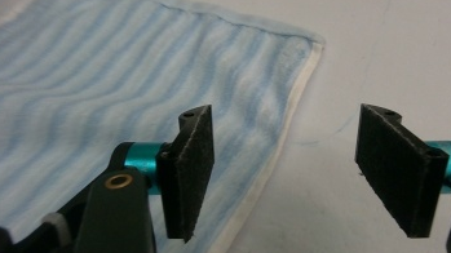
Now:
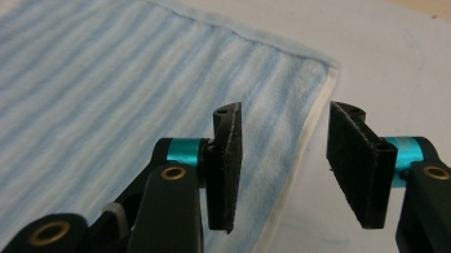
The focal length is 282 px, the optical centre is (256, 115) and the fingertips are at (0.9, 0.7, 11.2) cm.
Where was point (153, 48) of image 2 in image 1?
[144, 39]
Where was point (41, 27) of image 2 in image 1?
[41, 29]
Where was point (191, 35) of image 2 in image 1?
[180, 24]
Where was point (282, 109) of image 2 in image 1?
[268, 83]
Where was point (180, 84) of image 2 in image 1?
[171, 69]
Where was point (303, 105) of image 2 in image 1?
[287, 79]
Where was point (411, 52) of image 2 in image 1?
out of view
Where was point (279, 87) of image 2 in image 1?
[264, 64]
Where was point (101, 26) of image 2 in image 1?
[94, 23]
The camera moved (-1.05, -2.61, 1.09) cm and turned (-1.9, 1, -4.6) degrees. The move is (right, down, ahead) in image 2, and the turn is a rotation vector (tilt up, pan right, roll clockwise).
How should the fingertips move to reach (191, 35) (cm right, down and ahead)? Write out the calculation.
Same point in image 1: (180, 24)
Lens distortion: small
With the camera's turn undone = (180, 24) rotated by (1.9, -1, 4.6) degrees = (182, 7)
Shift in y = 7 − 35 = -28 px
Pixels from centre = 7 − 115 = -108 px
Depth = (focal length × move down − pixels from centre × move ahead) ÷ shift = (282 × (-2.61) − (-108) × 1.09) ÷ (-28) = (-736.02 − (-117.72)) ÷ (-28) = -618.3 ÷ (-28) = 22.1 cm
Right of the camera = (x − centre x) × depth ÷ focal length = (191 − 256) × 22.1 ÷ 282 = -5.1 cm
Down from the camera = (y − centre y) × depth ÷ focal length = (35 − 115) × 22.1 ÷ 282 = -6.3 cm
Offset = (right, down, depth) − fingertips = (-5.1, -6.3, 22.1) − (0.9, 0.7, 11.2) = (-6.0, -7.0, 10.9) cm
Is that point where the fingertips would close? no
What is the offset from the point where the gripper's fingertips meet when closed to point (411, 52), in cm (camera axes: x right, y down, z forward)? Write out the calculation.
Same point in image 1: out of view, so can't triangulate
Estimated depth ≈ 20.5 cm
Right of the camera = (x − centre x) × depth ÷ focal length = (411 − 256) × 20.5 ÷ 282 = 11.3 cm
Down from the camera = (y − centre y) × depth ÷ focal length = (52 − 115) × 20.5 ÷ 282 = -4.6 cm
Offset = (right, down, depth) − fingertips = (11.3, -4.6, 20.5) − (0.9, 0.7, 11.2) = (10.4, -5.3, 9.3) cm
Is that point where the fingertips would close? no
